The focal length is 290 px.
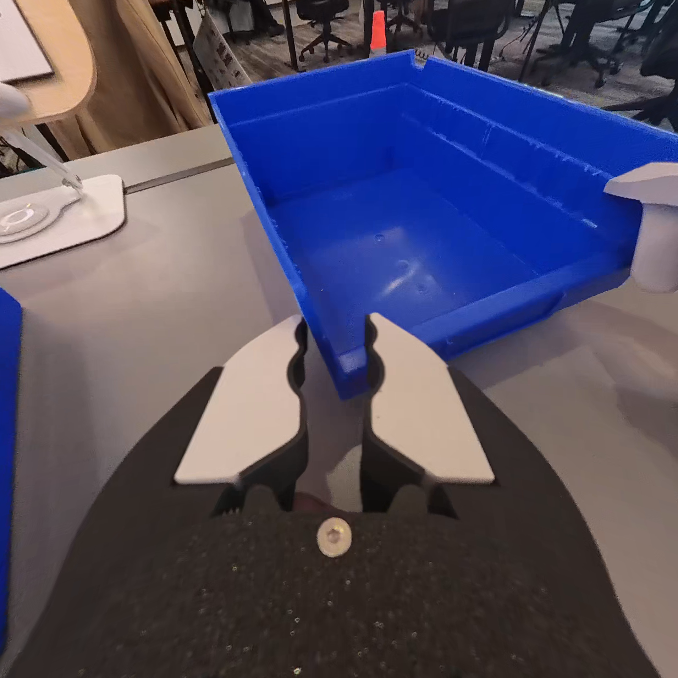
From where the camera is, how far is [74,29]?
224mm

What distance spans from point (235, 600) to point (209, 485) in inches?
0.93

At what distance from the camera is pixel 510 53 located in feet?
10.05

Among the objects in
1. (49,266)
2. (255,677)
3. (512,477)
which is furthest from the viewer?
(49,266)

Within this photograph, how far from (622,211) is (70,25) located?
0.42m

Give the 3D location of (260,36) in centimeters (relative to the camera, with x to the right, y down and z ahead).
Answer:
(-128.8, -495.8, 467.6)

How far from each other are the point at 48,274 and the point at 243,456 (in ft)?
1.20

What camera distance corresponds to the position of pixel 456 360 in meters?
0.20

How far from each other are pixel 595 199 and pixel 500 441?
0.20 m

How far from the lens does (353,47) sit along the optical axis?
3608 millimetres

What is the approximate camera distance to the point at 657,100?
166.7cm

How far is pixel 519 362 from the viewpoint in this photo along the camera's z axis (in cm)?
19.3

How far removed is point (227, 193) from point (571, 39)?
13.950 ft

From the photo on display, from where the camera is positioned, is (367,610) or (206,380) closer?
(367,610)

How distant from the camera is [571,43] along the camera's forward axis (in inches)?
110.22

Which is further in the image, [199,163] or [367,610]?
[199,163]

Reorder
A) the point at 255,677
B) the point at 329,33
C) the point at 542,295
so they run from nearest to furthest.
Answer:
the point at 255,677 < the point at 542,295 < the point at 329,33

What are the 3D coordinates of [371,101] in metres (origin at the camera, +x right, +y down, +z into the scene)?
(0.033, -0.250, 0.300)

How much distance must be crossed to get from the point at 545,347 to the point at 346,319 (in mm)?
141

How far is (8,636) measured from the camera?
0.433 feet

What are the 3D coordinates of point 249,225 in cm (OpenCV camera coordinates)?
(-9.9, -12.4, 31.3)

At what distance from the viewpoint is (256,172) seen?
303 mm

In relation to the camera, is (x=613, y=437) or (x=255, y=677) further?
(x=613, y=437)
